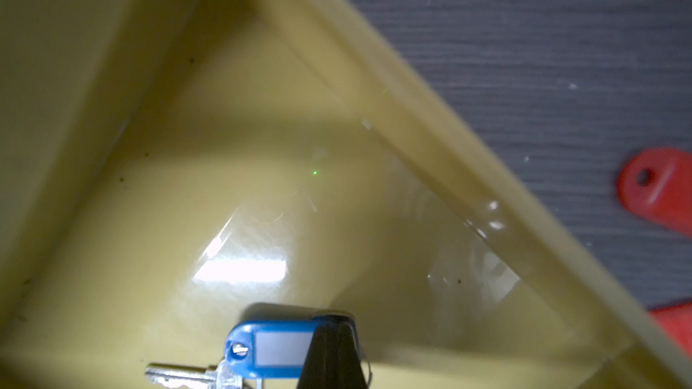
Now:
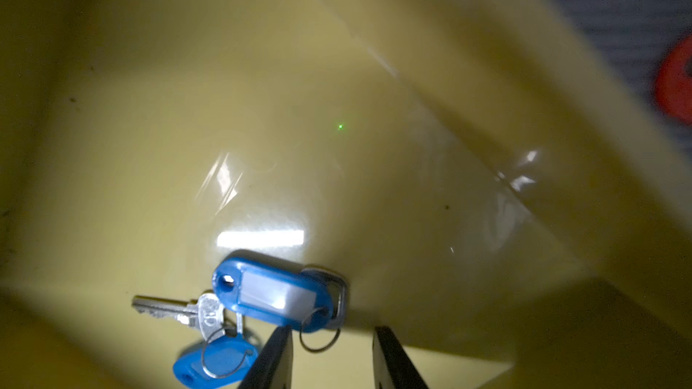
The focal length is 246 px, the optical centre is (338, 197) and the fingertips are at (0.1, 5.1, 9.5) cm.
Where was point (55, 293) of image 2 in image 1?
[58, 361]
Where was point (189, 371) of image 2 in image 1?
out of view
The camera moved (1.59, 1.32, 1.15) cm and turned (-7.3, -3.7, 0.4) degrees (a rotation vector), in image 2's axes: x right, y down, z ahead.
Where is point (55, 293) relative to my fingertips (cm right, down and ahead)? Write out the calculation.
Same point in image 1: (58, 361)
Lens distortion: small
With the camera's turn undone = (58, 361) rotated by (7.3, 3.7, -0.4) degrees = (110, 312)
Shift in x = 110 - 55 = 55 px
Pixels from centre = 110 - 338 = -228 px
Depth = (focal length * move right - pixels from centre * move ahead) / shift = (246 * 1.59 - (-228) * 1.15) / 55 = (391.14 - (-262.2)) / 55 = 653.34 / 55 = 11.9 cm
Right of the camera ≈ -13.7 cm
Down from the camera ≈ 4.3 cm
Offset = (right, down, depth) - fingertips = (-13.7, 4.3, 11.9) - (0.1, 5.1, 9.5) = (-13.8, -0.8, 2.4) cm
Between the fingers? no
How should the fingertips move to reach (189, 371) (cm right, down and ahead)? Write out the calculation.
Same point in image 1: out of view, so can't triangulate
Estimated depth ≈ 11.7 cm
Right of the camera ≈ -7.1 cm
Down from the camera ≈ 7.7 cm
Offset = (right, down, depth) - fingertips = (-7.1, 7.7, 11.7) - (0.1, 5.1, 9.5) = (-7.2, 2.6, 2.2) cm
Between the fingers? no
